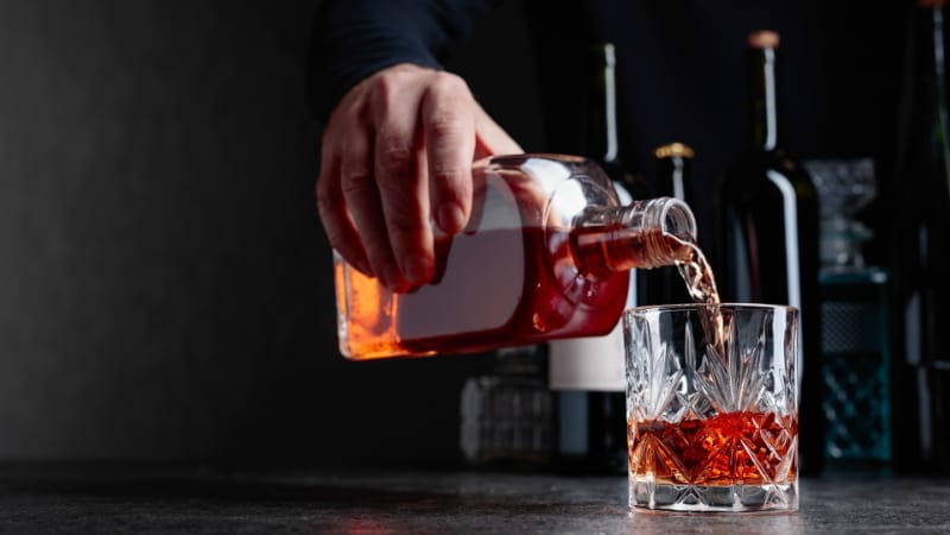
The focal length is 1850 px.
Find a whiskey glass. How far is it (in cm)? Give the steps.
Position in the image: (711, 408)
Edge pixels: (707, 306), (719, 510)
Apparent size = sqrt((719 - 707)^2 + (510 - 306)^2) = 204 px
Actual size: about 9.6 cm
Distance = focal length * actual size / apparent size = 1850 * 9.6 / 204 = 87.1 cm
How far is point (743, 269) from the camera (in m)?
1.220
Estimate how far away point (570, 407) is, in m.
1.239
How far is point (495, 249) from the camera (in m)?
0.980
